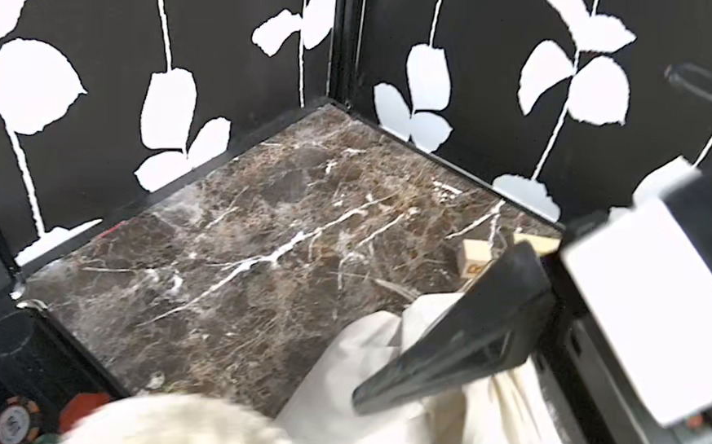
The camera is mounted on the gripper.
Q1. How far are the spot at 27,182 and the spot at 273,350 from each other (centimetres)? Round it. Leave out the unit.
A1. 27

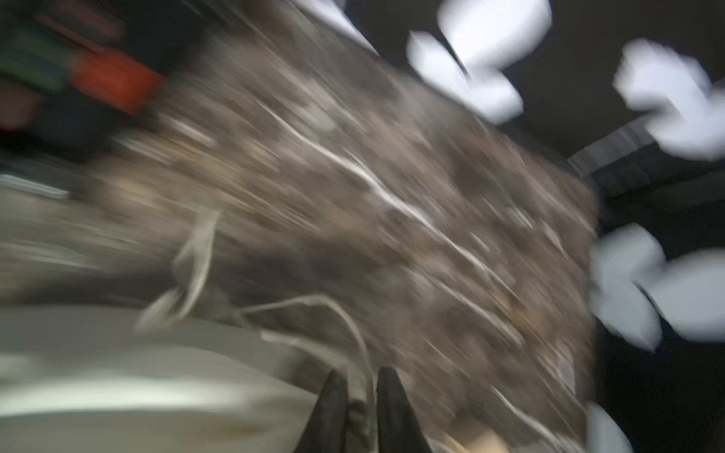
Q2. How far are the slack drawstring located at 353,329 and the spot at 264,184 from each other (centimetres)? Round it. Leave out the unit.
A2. 14

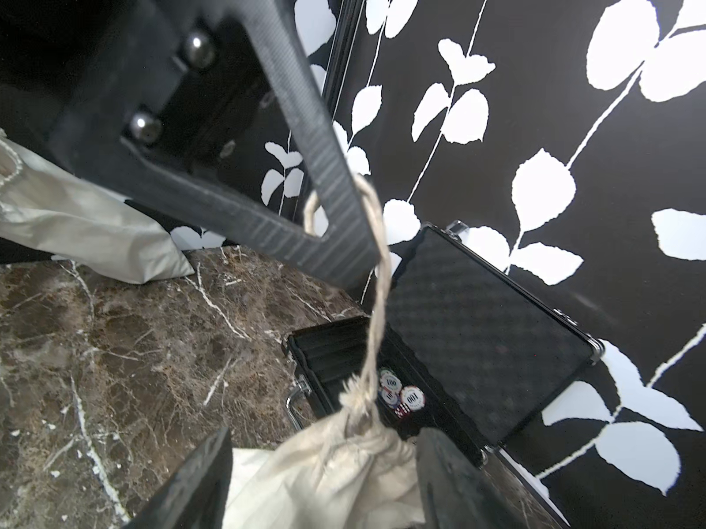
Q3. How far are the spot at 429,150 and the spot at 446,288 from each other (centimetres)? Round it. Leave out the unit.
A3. 24

